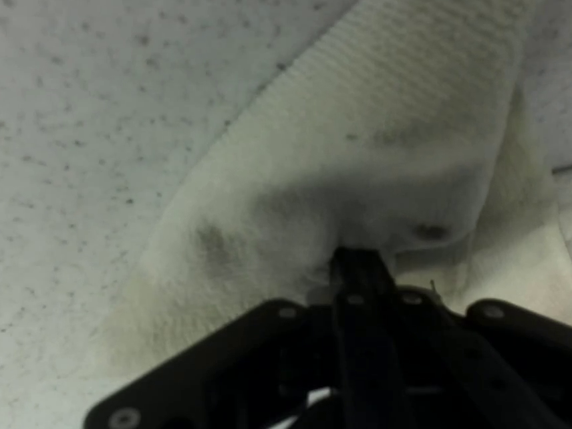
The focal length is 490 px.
Question: I'd like the distance from the camera to the cloth at (420,93).
(A) 2.9 inches (B) 5.1 inches (C) 1.7 inches (D) 1.0 inches
Answer: B

Question: which of point (552,347) and point (548,171) does the camera see from farther away
(A) point (552,347) (B) point (548,171)
Answer: B

Question: Please report the distance between the lens and point (424,135).
(A) 11.0 inches (B) 5.4 inches
Answer: B

Question: I'd like the distance from the camera to point (522,7).
(A) 3.2 inches (B) 2.1 inches (C) 4.8 inches (D) 7.2 inches
Answer: C

Question: Say the depth of point (571,82).
(A) 2.4 inches (B) 5.8 inches (C) 1.5 inches (D) 3.7 inches
Answer: B

